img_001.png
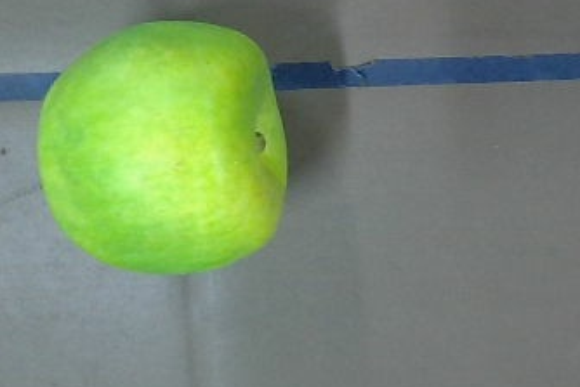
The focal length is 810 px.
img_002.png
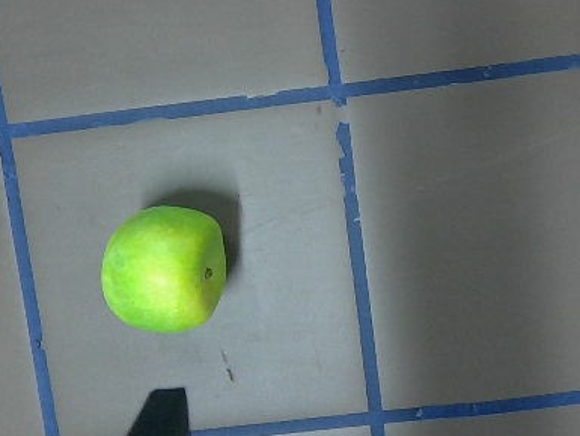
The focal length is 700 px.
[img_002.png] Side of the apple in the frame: left.
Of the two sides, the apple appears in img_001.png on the left.
